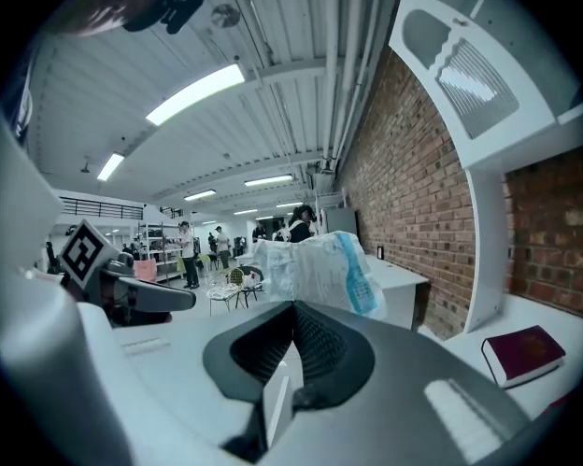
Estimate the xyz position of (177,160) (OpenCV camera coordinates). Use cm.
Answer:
(-231.3, -147.5, 223.5)

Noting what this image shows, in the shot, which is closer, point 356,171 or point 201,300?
point 356,171

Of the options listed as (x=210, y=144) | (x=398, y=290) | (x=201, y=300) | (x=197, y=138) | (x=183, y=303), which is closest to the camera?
(x=183, y=303)

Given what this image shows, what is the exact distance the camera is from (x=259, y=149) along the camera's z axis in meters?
2.501

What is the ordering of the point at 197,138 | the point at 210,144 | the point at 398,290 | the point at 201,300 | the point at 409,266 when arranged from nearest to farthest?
the point at 398,290, the point at 409,266, the point at 197,138, the point at 210,144, the point at 201,300

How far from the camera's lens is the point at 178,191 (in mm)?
3331

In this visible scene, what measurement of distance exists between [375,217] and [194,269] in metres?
4.153

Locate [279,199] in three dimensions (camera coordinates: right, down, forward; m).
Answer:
(-0.343, -0.984, 4.042)

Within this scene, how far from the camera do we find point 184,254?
9.836ft

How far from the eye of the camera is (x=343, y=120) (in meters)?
1.361

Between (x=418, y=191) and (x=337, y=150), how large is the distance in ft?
5.492

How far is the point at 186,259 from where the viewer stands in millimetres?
3104

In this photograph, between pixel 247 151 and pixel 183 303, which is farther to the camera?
pixel 247 151

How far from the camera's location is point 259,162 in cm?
289.5

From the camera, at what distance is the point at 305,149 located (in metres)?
2.616

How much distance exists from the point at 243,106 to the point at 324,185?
2905 mm

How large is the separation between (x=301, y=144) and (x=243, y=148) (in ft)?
3.616

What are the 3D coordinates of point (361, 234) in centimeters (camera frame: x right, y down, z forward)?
(111.3, 3.0, 211.0)

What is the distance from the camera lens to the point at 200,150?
7.131ft

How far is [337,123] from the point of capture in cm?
144.9

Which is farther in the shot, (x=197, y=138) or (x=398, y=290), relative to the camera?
(x=197, y=138)

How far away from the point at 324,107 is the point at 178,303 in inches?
94.18

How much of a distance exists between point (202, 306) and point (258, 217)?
2860mm
